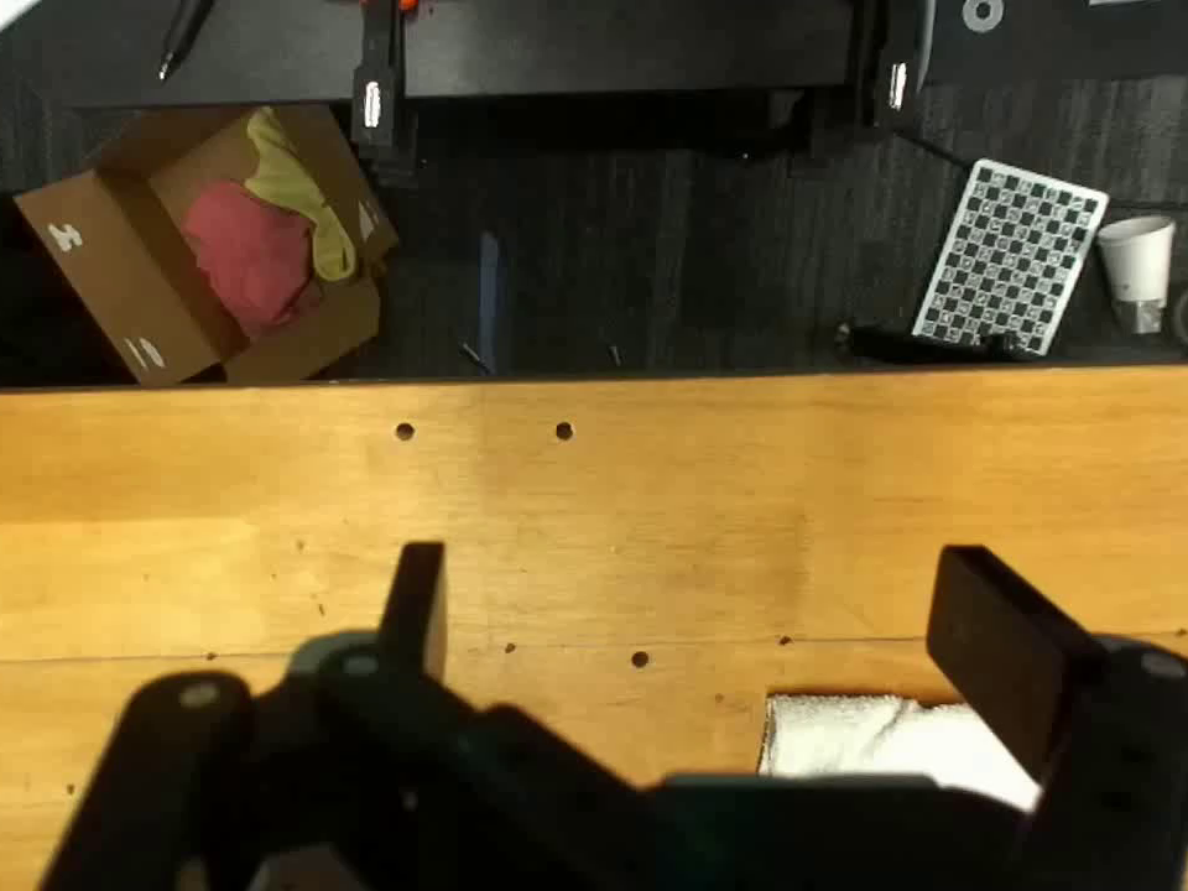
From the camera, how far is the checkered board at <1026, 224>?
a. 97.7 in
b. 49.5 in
b. 49.5 in
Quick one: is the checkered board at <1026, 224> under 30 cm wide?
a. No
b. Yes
b. Yes
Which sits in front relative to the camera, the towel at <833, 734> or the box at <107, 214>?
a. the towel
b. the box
a. the towel
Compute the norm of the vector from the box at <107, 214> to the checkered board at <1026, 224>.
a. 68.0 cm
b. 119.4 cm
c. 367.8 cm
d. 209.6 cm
b. 119.4 cm
